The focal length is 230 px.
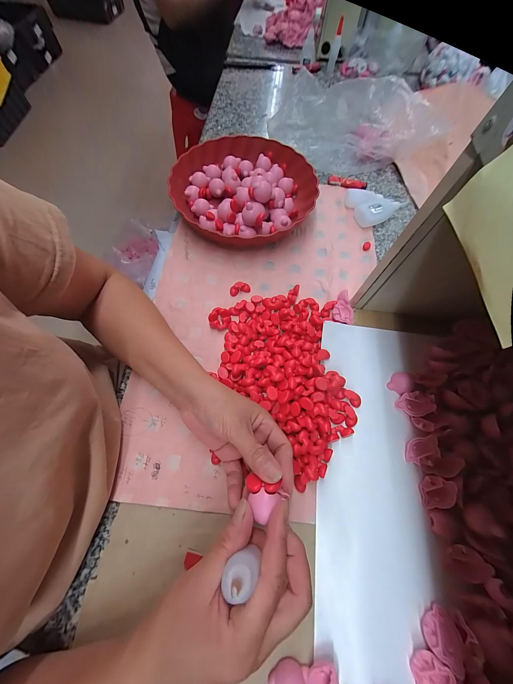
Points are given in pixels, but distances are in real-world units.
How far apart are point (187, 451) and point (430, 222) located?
341mm

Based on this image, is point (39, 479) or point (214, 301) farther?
point (214, 301)

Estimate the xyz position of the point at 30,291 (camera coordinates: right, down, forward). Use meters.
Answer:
(-0.189, -0.042, 0.193)

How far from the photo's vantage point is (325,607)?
0.23 meters

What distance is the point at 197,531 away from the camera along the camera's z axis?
0.25 m

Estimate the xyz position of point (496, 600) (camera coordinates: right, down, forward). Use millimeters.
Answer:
(217, 233, 209)

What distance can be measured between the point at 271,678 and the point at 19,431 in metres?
0.30

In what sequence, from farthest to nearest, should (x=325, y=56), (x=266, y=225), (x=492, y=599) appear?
(x=325, y=56) → (x=266, y=225) → (x=492, y=599)

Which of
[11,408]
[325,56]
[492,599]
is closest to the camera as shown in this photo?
[11,408]

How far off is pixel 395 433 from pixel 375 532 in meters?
0.11

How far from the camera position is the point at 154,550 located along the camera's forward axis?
0.24 meters

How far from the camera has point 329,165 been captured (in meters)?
0.46

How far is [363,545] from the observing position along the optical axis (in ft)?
0.80

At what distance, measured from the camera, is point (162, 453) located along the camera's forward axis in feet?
0.90

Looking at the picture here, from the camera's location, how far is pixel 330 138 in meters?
0.48

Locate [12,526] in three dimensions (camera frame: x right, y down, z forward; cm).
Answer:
(-16.9, 12.7, 15.9)

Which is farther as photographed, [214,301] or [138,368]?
[214,301]

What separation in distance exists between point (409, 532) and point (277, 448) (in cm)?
16.8

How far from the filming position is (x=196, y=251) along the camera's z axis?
1.263 feet

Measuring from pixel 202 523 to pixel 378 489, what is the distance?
0.20 meters

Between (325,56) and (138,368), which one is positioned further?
(325,56)

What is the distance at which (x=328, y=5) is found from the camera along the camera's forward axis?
474 mm

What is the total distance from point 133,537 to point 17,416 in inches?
7.00
